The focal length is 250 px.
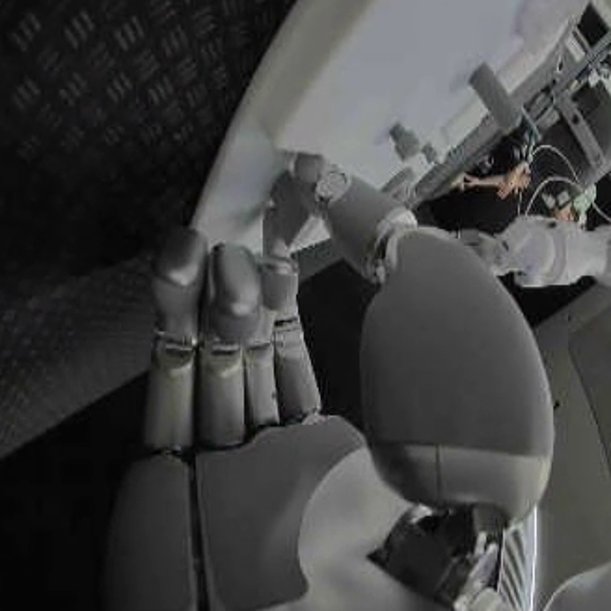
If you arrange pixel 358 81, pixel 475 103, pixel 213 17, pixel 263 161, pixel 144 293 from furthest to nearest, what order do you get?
pixel 475 103, pixel 144 293, pixel 263 161, pixel 358 81, pixel 213 17

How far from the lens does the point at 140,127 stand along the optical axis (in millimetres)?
57

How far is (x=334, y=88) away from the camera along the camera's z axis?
6.4 centimetres

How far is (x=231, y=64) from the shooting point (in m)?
0.059

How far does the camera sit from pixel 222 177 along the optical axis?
89 millimetres

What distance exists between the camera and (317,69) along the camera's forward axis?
0.186ft

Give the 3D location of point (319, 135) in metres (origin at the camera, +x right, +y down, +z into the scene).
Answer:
(0.005, -0.048, 0.081)

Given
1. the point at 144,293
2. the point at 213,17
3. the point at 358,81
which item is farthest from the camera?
the point at 144,293

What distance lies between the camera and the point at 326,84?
62mm

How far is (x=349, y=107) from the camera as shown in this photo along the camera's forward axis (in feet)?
0.251

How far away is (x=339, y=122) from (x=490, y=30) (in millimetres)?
98

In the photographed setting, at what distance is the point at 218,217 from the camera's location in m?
0.110

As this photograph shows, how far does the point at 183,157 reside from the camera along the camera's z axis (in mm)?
77

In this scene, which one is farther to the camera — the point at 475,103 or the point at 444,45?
the point at 475,103

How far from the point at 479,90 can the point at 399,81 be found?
7.7 cm

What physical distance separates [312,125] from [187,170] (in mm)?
49

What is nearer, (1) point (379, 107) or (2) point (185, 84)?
(2) point (185, 84)

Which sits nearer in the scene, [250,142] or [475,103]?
[250,142]

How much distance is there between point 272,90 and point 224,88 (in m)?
0.016

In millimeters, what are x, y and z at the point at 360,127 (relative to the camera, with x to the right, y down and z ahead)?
(23, -60, 93)

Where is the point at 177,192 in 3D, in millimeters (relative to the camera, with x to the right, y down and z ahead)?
(-52, -35, 89)

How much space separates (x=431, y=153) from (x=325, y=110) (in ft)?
0.651

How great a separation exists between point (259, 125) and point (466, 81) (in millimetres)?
128
